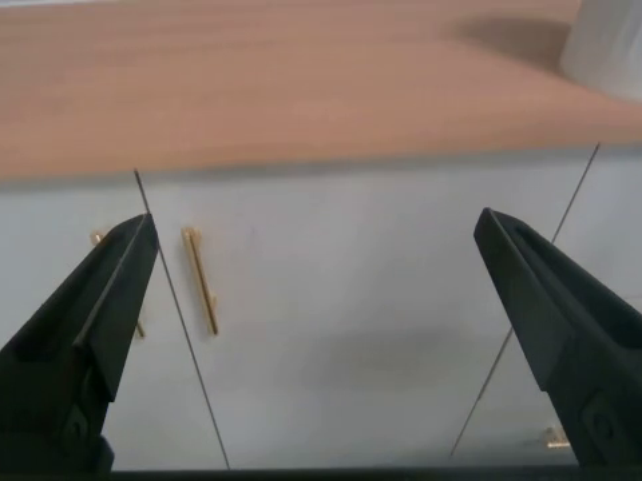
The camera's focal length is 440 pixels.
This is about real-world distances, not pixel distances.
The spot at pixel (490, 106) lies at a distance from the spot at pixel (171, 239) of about 290 millimeters.
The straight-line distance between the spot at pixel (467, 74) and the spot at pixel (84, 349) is 435 millimeters.
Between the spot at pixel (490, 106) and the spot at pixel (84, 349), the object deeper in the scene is the spot at pixel (490, 106).
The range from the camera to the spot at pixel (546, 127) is 341 millimeters.
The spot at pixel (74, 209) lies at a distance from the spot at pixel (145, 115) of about 98 millimeters.
